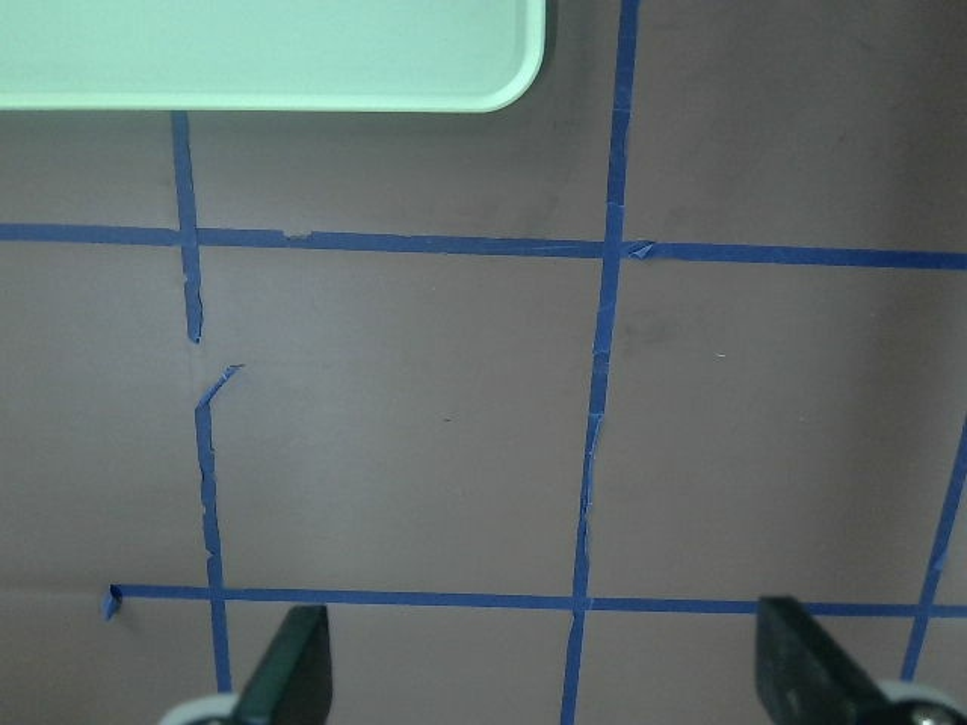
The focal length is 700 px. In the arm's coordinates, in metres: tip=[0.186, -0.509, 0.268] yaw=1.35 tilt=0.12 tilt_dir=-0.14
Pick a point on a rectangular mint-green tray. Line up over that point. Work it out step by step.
Rectangular mint-green tray: pixel (272, 55)
Where the gripper would land: (505, 363)
Error right in the image ≈ -0.120 m
Error up in the image ≈ 0.173 m
Image right, in the arm's axes = (cos(yaw), sin(yaw)) = (cos(1.35), sin(1.35)) = (0.219, 0.976)
Image up, in the arm's axes = (-sin(yaw), cos(yaw)) = (-0.976, 0.219)
Move = error right * image right + error up * image up = -0.120 * (0.219, 0.976) + 0.173 * (-0.976, 0.219) = (-0.195, -0.079) m
Goal = tip + move = (0.186, -0.509) + (-0.195, -0.079) = (-0.009, -0.588) m
Length of the move = sqrt((-0.195)^2 + (-0.079)^2) = 0.210 m
Already lined up (within 0.02 m)? 0.210 >= 0.02, so no
